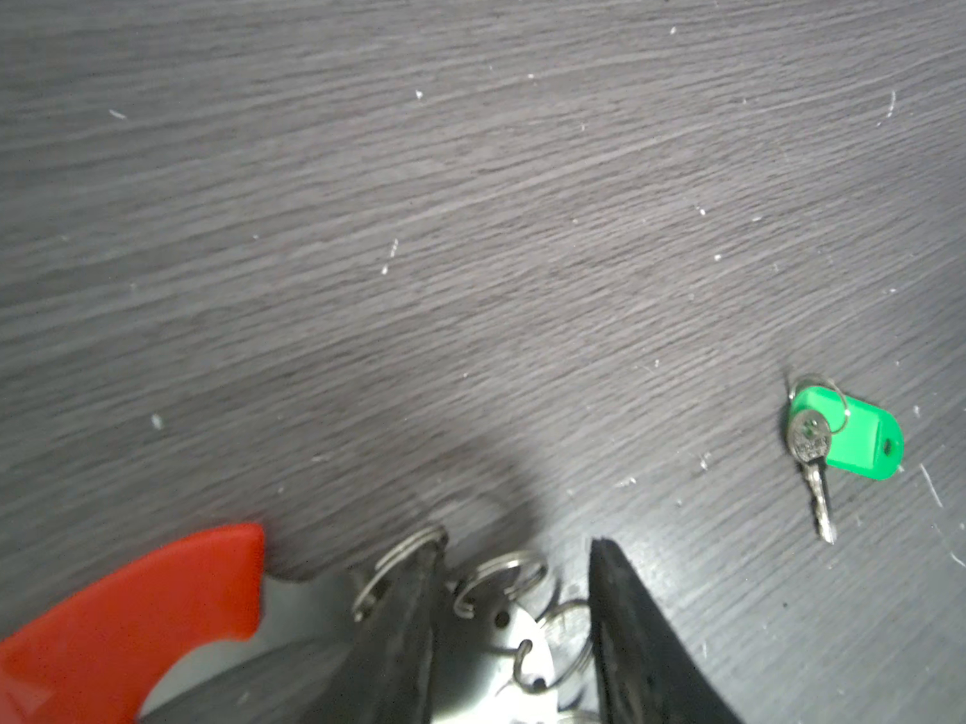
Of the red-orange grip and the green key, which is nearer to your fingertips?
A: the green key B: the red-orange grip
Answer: B
